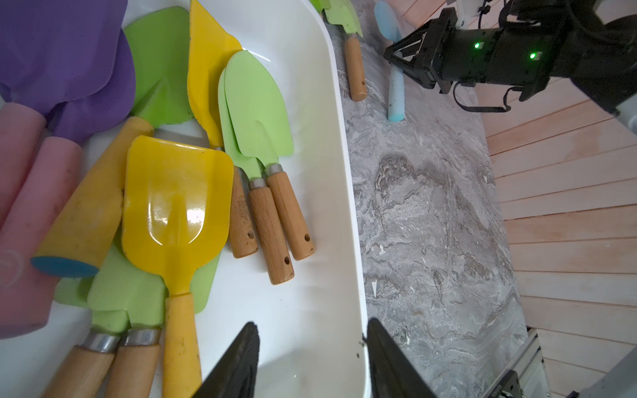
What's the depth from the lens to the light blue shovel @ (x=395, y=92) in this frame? 355 millimeters
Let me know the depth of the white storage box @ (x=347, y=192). 188 millimeters
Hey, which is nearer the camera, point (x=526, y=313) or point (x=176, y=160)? point (x=176, y=160)
